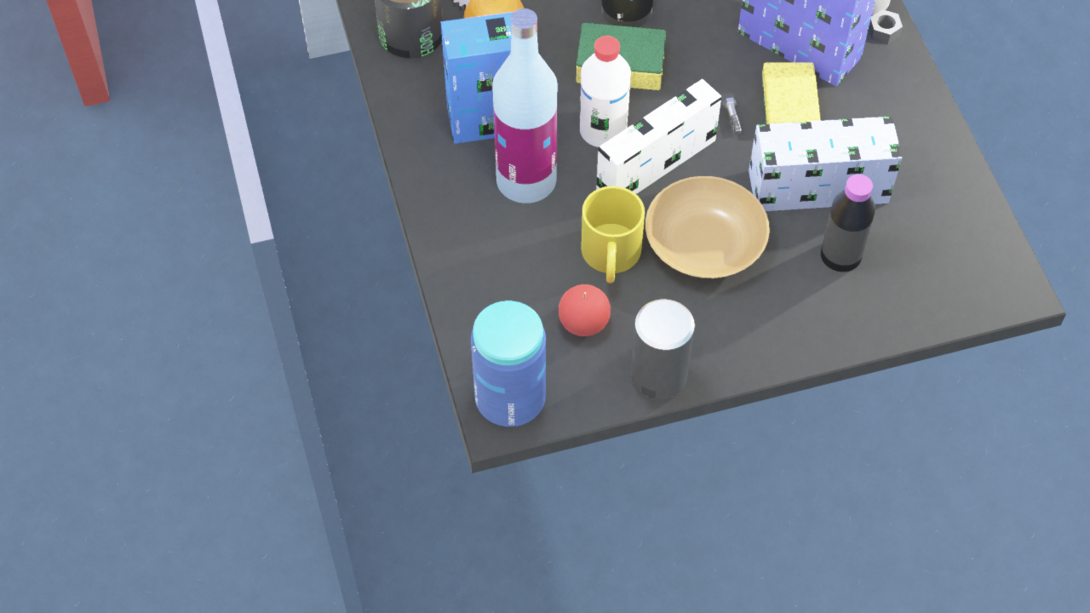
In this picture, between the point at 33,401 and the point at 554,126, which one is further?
the point at 33,401

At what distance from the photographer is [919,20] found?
3.37 m

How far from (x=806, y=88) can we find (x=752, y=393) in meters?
0.45

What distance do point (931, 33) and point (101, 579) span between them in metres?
1.87

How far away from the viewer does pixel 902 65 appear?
7.408 ft

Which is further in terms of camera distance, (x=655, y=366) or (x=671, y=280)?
(x=671, y=280)

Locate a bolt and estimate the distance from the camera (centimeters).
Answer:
(732, 114), 219.9 centimeters

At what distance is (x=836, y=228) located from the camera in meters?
2.02

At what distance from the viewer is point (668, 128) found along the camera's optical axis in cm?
208.7

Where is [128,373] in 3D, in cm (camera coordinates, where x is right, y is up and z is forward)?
(-71.9, -11.5, 294.1)

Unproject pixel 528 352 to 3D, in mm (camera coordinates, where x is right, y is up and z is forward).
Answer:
(-18, -50, 1846)

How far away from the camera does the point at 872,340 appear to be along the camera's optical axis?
2033mm

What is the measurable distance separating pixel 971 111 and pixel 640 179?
4.378ft

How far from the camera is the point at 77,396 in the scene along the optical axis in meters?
2.92

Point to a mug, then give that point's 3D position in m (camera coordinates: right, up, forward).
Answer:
(612, 230), at (0.084, 0.094, 2.113)

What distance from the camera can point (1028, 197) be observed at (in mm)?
3138

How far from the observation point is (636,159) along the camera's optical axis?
208.1cm

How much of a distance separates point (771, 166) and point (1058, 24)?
1.55m
